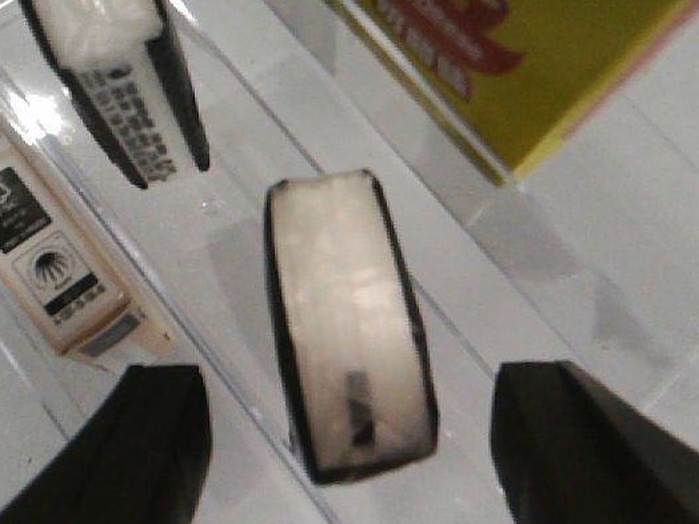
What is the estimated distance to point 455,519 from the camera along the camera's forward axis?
0.262 m

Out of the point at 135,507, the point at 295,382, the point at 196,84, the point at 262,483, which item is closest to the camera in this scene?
the point at 135,507

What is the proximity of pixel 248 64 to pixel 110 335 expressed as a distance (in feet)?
0.523

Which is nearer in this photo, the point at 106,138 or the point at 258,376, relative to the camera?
the point at 106,138

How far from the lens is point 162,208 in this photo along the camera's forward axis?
0.275 metres

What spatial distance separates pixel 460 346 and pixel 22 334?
0.177 m

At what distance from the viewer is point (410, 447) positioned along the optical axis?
116 millimetres

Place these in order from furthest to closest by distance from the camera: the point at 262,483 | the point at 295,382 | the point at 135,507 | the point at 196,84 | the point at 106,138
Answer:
the point at 196,84 > the point at 262,483 > the point at 106,138 > the point at 295,382 > the point at 135,507

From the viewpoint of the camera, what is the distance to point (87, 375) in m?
0.257

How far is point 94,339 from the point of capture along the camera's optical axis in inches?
7.03

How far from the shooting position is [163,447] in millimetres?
91

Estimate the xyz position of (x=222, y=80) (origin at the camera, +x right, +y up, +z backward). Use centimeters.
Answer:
(-5.8, 8.2, -29.4)

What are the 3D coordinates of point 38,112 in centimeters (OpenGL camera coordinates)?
(-13.2, 6.3, -27.5)

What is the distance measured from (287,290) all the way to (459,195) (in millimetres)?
57

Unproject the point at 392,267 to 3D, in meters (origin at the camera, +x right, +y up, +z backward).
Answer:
(0.008, -0.001, -0.124)

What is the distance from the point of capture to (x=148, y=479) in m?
0.085

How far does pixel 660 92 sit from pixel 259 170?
0.655 feet

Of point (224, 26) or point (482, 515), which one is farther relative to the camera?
point (224, 26)

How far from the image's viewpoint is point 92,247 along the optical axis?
0.592 feet

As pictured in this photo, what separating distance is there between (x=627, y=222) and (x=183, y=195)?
19.9 cm

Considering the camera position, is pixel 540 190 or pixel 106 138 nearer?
pixel 106 138

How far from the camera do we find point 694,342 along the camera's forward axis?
29.3 centimetres

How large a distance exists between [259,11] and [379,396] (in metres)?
0.240
